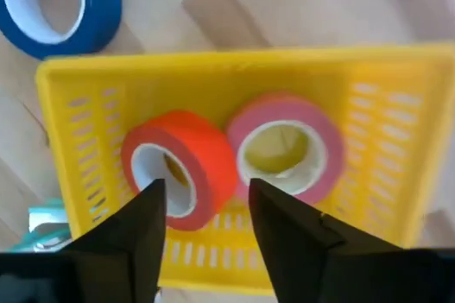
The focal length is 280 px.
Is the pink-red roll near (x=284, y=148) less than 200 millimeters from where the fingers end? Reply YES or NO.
YES.

